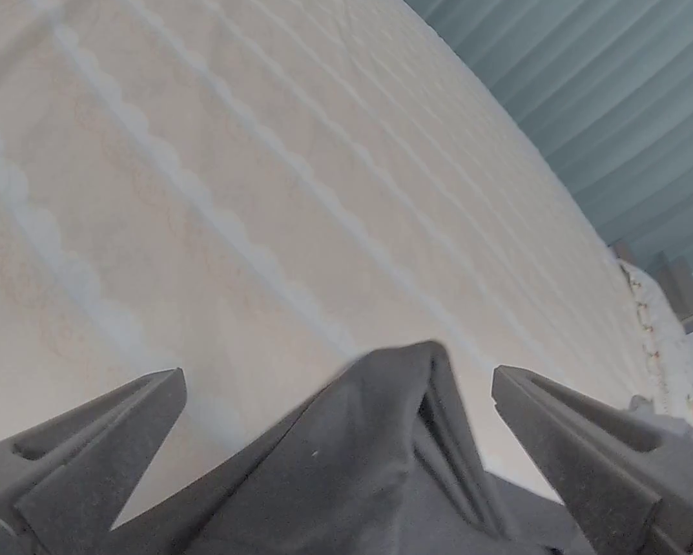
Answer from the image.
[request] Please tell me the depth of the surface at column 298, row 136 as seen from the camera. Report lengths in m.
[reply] about 0.236 m
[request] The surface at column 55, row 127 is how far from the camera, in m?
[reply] about 0.124 m
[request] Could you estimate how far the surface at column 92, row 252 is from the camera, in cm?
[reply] about 12.5 cm
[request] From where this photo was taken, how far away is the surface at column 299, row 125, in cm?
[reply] about 24.1 cm
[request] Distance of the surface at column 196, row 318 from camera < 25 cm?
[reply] yes
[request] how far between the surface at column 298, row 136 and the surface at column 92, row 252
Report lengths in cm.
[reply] about 16.6 cm
